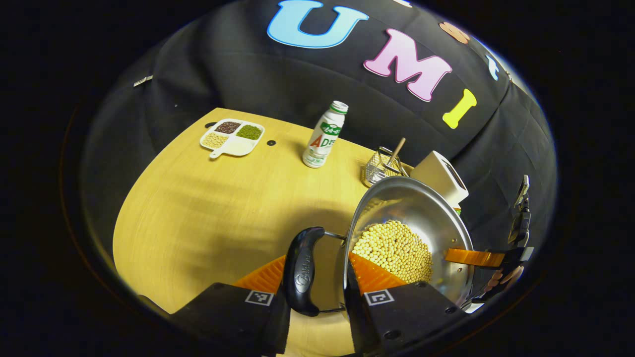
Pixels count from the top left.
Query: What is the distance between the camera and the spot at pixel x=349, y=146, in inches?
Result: 23.5 in.
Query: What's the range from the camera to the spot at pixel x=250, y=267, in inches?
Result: 8.2 in.
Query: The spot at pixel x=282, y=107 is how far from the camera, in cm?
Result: 56.0 cm.
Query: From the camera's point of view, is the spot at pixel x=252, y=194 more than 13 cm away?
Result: Yes.
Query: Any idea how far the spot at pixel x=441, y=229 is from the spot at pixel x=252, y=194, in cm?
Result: 38.1 cm.
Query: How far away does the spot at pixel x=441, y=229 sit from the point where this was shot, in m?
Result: 0.212 m.
